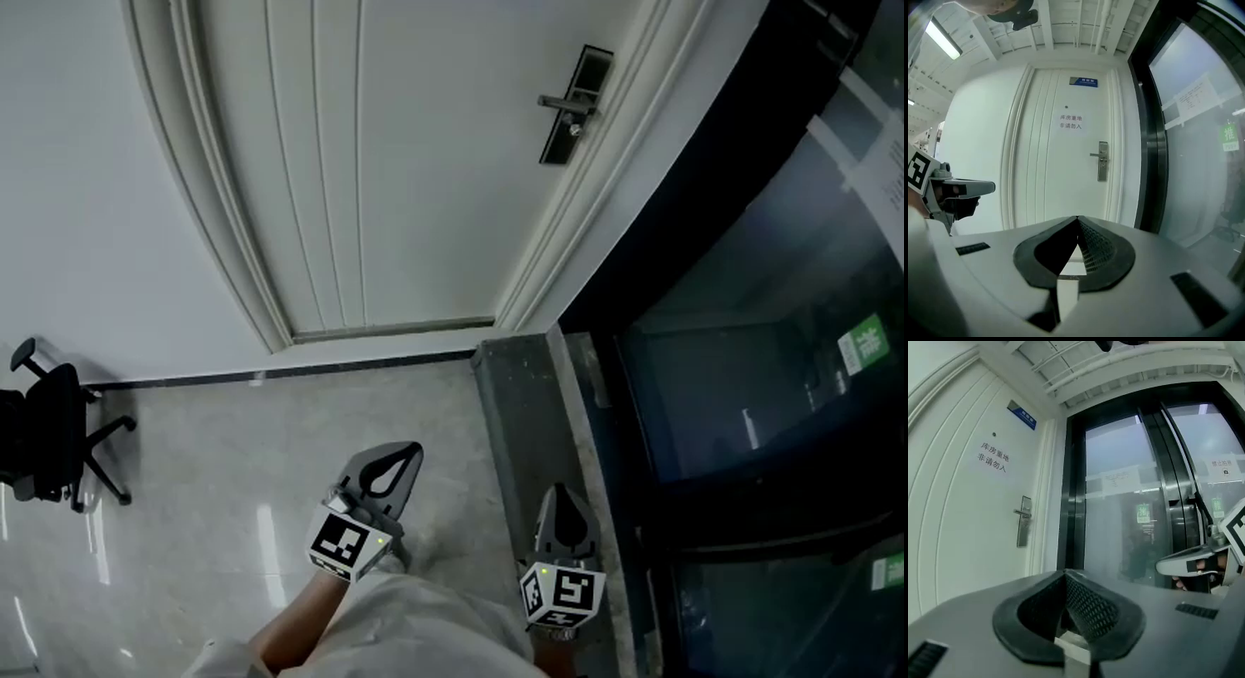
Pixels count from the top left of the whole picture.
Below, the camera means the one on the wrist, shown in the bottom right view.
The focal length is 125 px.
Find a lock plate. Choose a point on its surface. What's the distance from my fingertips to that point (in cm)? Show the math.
Where the fingertips would meet: at (1070, 567), depth ≈ 11.0 cm
Lock plate: at (1022, 521), depth ≈ 79.5 cm
Forward = object depth - fingertip depth = 79.5 - 11.0 = 68.5 cm
Right of the fingertips ≈ -26.1 cm
Down from the fingertips ≈ 2.4 cm
Straight-line distance = sqrt(forward^2 + right^2 + down^2) = sqrt(68.5^2 + (-26.1)^2 + 2.4^2) = 73.3 cm
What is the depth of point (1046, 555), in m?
0.902
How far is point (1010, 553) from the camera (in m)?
0.696
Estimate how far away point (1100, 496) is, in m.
1.081
